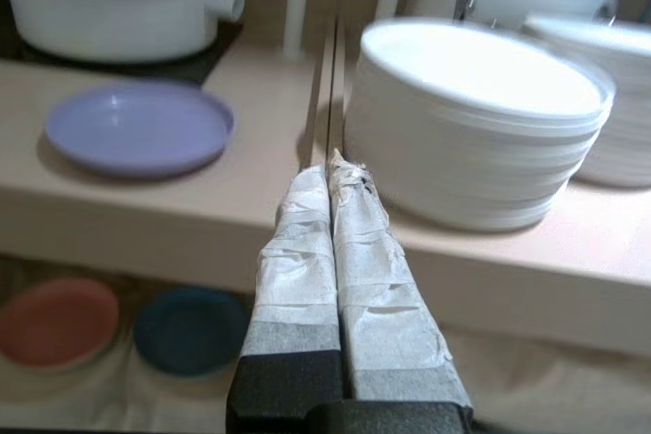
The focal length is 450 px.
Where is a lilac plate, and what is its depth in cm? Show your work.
Location: (148, 128)
Opposite edges: (45, 129), (233, 129)
Span in the image = 233 - 45 = 188 px
Actual span ~ 18.9 cm
Depth = focal length * actual span / span in the image = 450 * 18.9 / 188 = 45.2 cm
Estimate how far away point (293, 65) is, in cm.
70.6
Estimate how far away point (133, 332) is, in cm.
73.6
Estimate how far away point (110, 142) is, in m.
0.468
